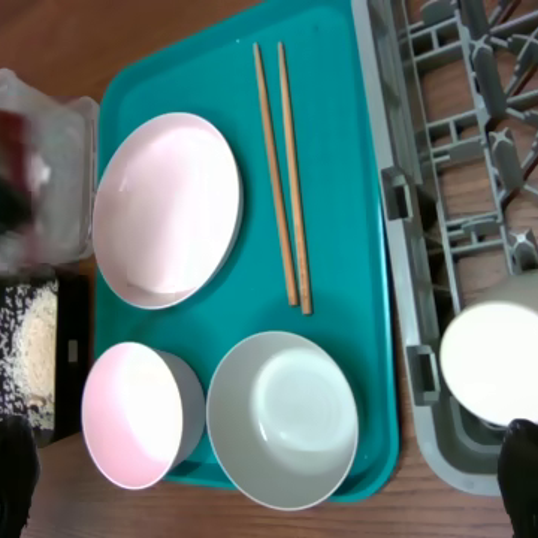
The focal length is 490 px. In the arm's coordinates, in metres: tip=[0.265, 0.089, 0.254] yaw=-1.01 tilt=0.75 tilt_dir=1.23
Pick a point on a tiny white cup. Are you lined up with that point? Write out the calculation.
Tiny white cup: at (526, 359)
Where the gripper would land, going straight down: (439, 379)
Gap right in the image ≈ 0.040 m
Gap up in the image ≈ 0.011 m
Image right, in the arm's axes = (cos(yaw), sin(yaw)) = (cos(-1.01), sin(-1.01)) = (0.532, -0.847)
Image up, in the arm's axes = (-sin(yaw), cos(yaw)) = (0.847, 0.532)
Move = gap right × image right + gap up × image up = 0.040 × (0.532, -0.847) + 0.011 × (0.847, 0.532) = (0.031, -0.028) m
Target = tip + move = (0.265, 0.089) + (0.031, -0.028) = (0.296, 0.061) m
Length of the move = √(0.031² + (-0.028)²) = 0.042 m
Lined up (within 0.02 m)? 0.042 ≥ 0.02, so no
